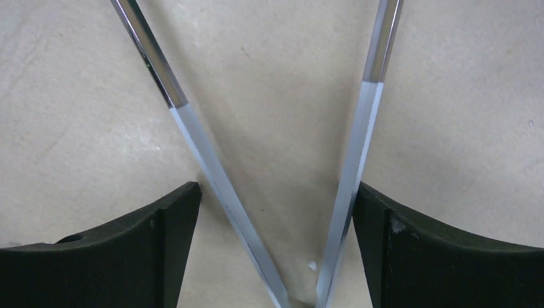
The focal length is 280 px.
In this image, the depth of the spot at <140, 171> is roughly 0.15 metres.
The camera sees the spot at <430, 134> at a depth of 0.14 metres.
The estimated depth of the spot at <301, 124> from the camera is 0.14 metres.
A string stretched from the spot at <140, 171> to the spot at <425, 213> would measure 0.16 metres.
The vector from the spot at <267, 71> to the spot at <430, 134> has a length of 0.09 metres.
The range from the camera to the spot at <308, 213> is 0.16 metres.
